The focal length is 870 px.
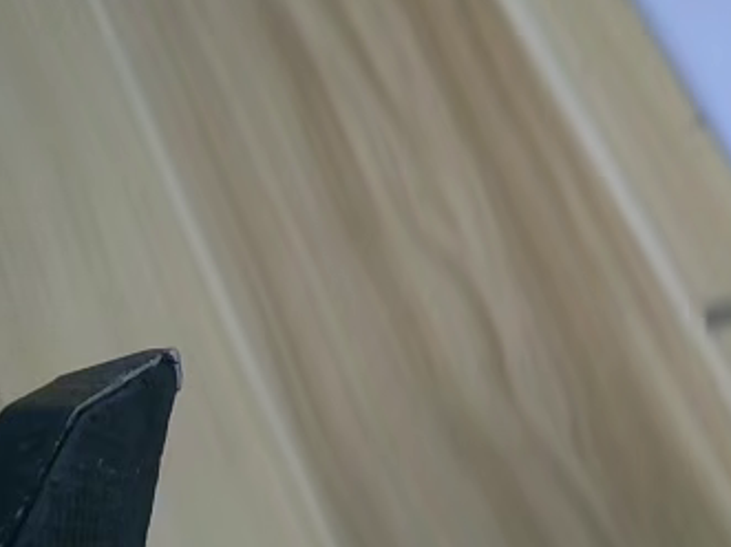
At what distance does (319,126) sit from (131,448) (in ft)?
0.789

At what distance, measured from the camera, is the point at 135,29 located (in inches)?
12.67

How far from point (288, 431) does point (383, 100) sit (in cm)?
13.0

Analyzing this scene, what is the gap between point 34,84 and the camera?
30.6cm

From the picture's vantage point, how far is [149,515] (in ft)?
0.313

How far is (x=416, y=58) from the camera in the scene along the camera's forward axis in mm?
337

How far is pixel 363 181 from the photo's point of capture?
1.029 feet

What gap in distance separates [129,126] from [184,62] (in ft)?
0.110

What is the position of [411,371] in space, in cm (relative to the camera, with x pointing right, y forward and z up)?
(1.6, 28.9, -3.3)

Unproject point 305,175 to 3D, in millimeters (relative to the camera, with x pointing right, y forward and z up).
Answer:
(-21, 311, 34)

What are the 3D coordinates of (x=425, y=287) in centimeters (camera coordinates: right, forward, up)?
(2.1, 30.1, -0.6)

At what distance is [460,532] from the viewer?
272mm

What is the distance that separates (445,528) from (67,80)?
0.656 ft

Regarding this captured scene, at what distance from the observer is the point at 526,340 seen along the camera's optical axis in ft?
0.986

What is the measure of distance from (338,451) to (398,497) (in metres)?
0.024

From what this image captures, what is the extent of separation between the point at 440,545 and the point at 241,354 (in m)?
0.087

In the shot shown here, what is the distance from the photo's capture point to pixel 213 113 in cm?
31.4

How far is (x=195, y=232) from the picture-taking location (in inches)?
11.63
